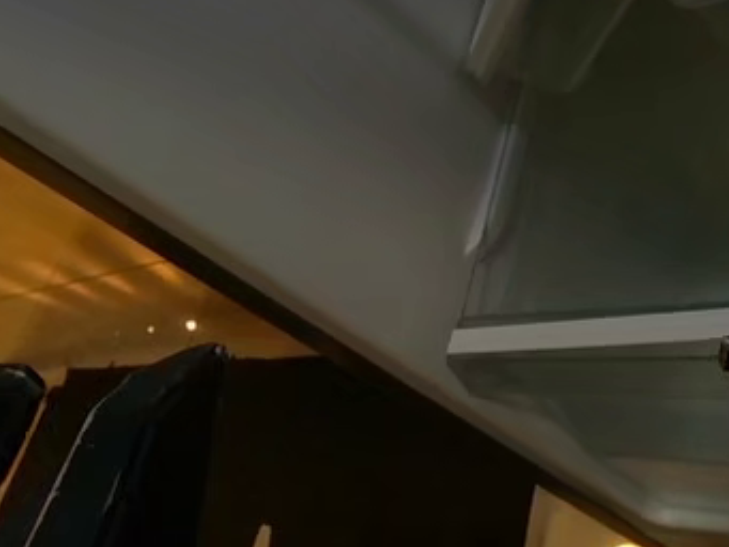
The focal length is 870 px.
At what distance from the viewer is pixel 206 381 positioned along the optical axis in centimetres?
10.1

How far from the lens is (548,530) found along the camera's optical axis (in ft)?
2.903

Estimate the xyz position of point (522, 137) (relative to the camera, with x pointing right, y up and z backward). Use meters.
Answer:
(0.094, 0.081, -0.508)

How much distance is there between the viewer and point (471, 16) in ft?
1.529

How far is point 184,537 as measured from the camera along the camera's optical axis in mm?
93

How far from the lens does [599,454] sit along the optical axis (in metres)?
0.620

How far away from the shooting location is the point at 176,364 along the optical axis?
0.098 metres

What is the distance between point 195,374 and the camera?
98 mm

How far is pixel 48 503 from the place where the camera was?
7.5 cm

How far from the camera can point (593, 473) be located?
2.161 feet
